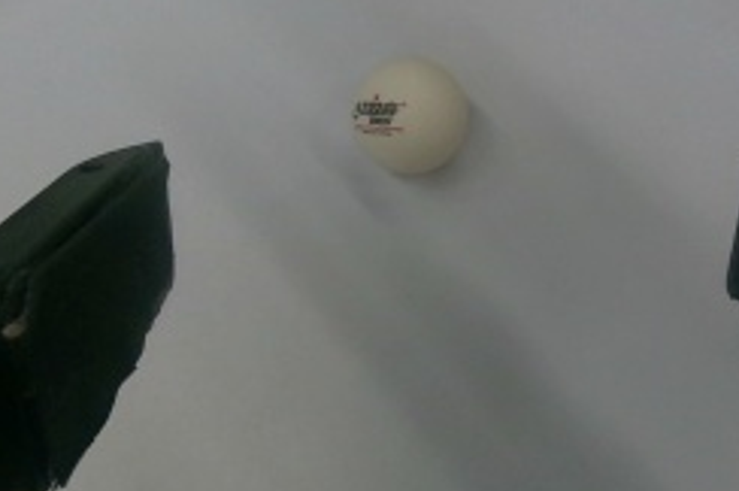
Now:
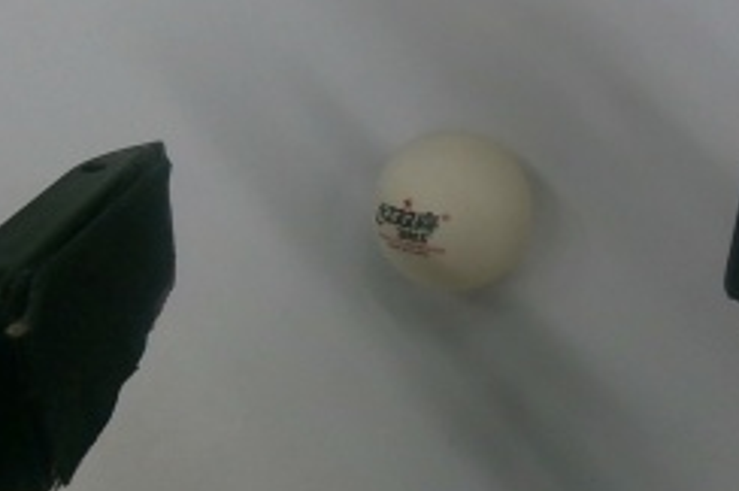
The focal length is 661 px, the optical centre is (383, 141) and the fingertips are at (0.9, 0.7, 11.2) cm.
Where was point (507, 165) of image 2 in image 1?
[444, 79]
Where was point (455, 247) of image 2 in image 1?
[411, 126]
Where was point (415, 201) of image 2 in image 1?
[381, 95]
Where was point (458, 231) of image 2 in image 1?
[413, 114]
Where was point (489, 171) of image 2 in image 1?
[431, 78]
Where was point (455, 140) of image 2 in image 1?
[409, 60]
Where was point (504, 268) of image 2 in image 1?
[447, 151]
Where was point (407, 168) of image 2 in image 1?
[374, 79]
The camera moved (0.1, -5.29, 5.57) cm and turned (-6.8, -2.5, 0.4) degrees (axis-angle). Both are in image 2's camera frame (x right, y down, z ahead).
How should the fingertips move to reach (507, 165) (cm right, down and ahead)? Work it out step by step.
Same point in image 1: (444, 79)
Lens distortion: small
Without the rotation = (444, 79) rotated by (6.8, 2.5, -0.4) degrees = (474, -2)
Shift in y = -2 - 165 = -167 px
Pixels from centre = -2 - 141 = -143 px
Depth = (focal length * move down - pixels from centre * move ahead) / shift = (661 * (-5.29) - (-143) * 5.57) / (-167) = (-3496.69 - (-796.51)) / (-167) = -2700.18 / (-167) = 16.2 cm
Right of the camera = (x - centre x) * depth / focal length = (507 - 383) * 16.2 / 661 = 3.0 cm
Down from the camera = (y - centre y) * depth / focal length = (165 - 141) * 16.2 / 661 = 0.6 cm
Offset = (right, down, depth) - fingertips = (3.0, 0.6, 16.2) - (0.9, 0.7, 11.2) = (2.1, -0.1, 5.0) cm
Is that point where the fingertips would close? no
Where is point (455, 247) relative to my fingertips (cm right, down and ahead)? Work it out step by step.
Same point in image 1: (411, 126)
Lens distortion: small
Without the rotation = (411, 126) rotated by (6.8, 2.5, -0.4) degrees = (440, 46)
Shift in y = 46 - 247 = -201 px
Pixels from centre = 46 - 141 = -95 px
Depth = (focal length * move down - pixels from centre * move ahead) / shift = (661 * (-5.29) - (-95) * 5.57) / (-201) = (-3496.69 - (-529.15)) / (-201) = -2967.54 / (-201) = 14.8 cm
Right of the camera = (x - centre x) * depth / focal length = (455 - 383) * 14.8 / 661 = 1.6 cm
Down from the camera = (y - centre y) * depth / focal length = (247 - 141) * 14.8 / 661 = 2.4 cm
Offset = (right, down, depth) - fingertips = (1.6, 2.4, 14.8) - (0.9, 0.7, 11.2) = (0.7, 1.7, 3.6) cm
Is that point where the fingertips would close? no
